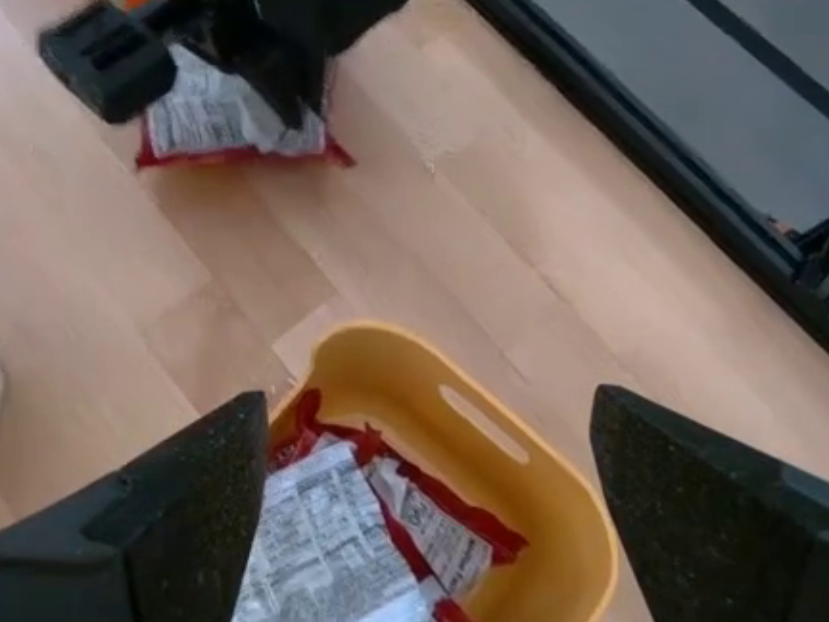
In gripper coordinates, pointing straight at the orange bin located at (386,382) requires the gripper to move down.
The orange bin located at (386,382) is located 176 mm from the end effector's fingertips.
